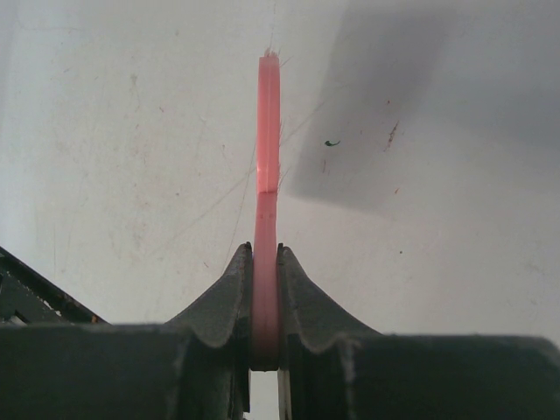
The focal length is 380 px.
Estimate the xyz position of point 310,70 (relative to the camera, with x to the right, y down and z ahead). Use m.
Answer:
(0.024, -0.114, 0.308)

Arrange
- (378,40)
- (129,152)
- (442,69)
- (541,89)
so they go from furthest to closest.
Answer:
(129,152)
(378,40)
(442,69)
(541,89)

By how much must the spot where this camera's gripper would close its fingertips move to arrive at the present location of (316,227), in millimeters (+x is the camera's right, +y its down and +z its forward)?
(34, -3, 155)

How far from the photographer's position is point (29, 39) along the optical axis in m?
0.493

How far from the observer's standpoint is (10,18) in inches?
20.32

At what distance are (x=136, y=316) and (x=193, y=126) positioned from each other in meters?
0.209

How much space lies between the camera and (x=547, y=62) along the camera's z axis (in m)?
0.235

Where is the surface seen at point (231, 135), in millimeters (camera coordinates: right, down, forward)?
(-44, -68, 342)

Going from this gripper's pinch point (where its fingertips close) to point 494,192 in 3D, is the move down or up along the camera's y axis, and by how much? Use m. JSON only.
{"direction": "up", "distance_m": 0.028}

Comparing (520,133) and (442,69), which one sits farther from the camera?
(442,69)

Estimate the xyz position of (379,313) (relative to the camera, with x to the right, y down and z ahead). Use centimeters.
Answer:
(7.3, 7.7, 28.1)

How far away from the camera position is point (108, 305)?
0.418m

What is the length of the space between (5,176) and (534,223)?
2.027 feet

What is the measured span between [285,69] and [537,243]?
0.735 ft

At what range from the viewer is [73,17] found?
0.450 m

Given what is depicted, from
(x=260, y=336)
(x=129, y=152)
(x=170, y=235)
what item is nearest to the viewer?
(x=260, y=336)

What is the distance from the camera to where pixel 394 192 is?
0.277m

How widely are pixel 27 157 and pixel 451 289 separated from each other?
52.8 centimetres

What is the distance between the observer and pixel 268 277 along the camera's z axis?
11.8 centimetres

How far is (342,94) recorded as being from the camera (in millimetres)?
295

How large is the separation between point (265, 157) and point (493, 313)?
0.190 meters

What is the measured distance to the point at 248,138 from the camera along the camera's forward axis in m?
0.335

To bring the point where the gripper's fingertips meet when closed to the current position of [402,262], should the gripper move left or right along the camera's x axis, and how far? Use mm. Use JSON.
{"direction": "right", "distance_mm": 94}

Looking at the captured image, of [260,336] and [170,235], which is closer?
[260,336]

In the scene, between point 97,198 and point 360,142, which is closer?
point 360,142

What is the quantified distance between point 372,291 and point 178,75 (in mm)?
274

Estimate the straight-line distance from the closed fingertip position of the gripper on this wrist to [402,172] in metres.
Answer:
0.163
